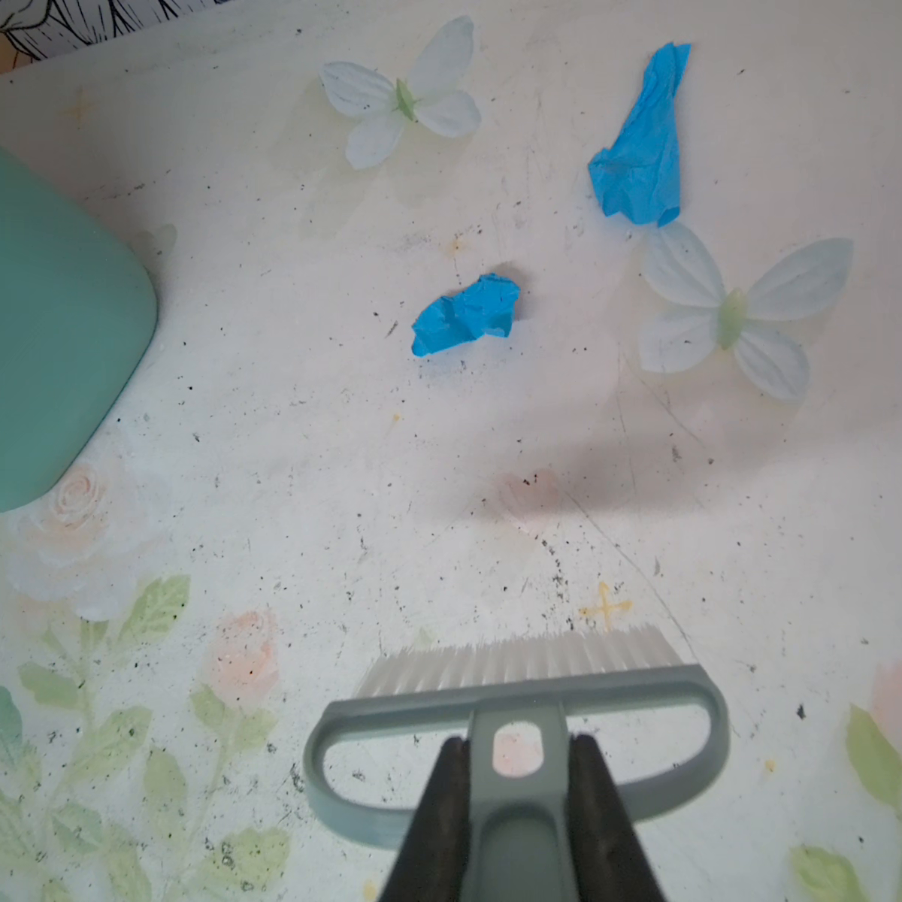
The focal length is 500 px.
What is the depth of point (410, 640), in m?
0.264
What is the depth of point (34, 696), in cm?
29.5
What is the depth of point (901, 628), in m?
0.229
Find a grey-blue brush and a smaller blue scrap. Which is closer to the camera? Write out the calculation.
Grey-blue brush: pixel (542, 681), depth ≈ 10.1 cm
Smaller blue scrap: pixel (467, 314), depth ≈ 28.1 cm
Depths: 10.1 < 28.1
Answer: grey-blue brush
